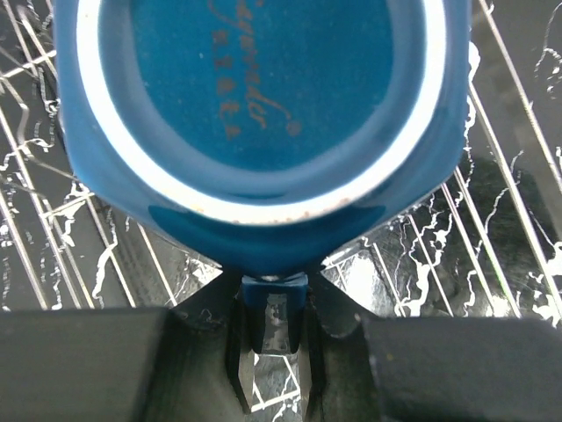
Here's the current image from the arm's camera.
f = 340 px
**Question:** In the actual world, the dark blue cup near column 263, row 105 is how far from the surface at column 38, row 244?
**Answer:** About 297 millimeters.

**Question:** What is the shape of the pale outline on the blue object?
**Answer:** Circular

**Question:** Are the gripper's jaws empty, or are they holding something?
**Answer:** Holding something

**Question:** For this image, determine the depth of the surface at column 38, row 244.
**Answer:** About 287 millimeters.

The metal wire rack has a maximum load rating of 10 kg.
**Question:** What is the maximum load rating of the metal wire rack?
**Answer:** 10 kg

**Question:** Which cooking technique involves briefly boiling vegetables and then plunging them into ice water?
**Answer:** Blanching

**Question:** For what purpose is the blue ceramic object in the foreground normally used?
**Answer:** Drinking beverages

